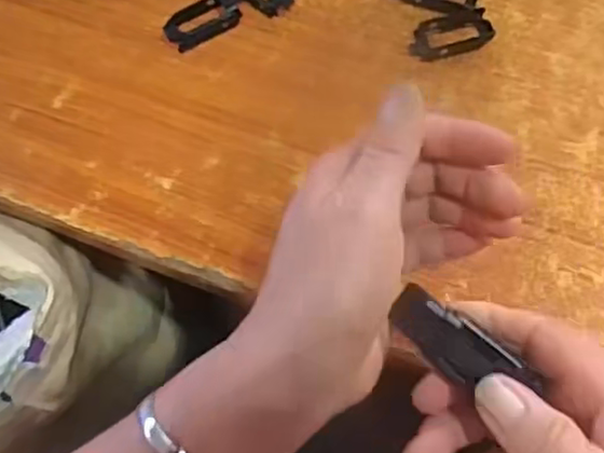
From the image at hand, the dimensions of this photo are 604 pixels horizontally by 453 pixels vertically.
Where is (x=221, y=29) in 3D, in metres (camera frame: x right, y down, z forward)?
(-0.051, -0.124, 0.431)

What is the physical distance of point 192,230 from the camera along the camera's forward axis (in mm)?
384

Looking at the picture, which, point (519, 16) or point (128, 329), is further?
point (128, 329)

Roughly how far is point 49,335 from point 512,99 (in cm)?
28.5

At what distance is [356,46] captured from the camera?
0.42 meters

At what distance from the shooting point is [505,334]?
27.9 cm

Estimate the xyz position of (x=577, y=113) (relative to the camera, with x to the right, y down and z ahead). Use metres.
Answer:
(0.159, -0.065, 0.380)

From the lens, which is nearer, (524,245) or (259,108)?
(524,245)

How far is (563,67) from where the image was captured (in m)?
0.39

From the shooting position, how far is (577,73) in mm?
391

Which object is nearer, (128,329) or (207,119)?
(207,119)

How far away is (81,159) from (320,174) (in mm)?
197

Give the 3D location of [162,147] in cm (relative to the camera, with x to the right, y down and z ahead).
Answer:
(-8.1, -4.7, 41.0)

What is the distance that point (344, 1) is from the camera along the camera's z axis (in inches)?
17.06

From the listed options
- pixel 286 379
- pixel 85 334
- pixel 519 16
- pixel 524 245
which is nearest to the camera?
pixel 286 379

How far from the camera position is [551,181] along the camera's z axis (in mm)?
368

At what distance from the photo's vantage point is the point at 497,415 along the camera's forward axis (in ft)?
0.82

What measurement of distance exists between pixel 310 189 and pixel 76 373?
236mm

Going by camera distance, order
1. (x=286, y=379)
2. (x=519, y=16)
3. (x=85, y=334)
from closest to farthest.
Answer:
(x=286, y=379) → (x=519, y=16) → (x=85, y=334)

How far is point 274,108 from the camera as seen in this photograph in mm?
415

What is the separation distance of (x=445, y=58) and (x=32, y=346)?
0.905ft

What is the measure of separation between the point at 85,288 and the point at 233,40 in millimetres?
177

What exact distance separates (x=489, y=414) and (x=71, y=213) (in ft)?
0.84
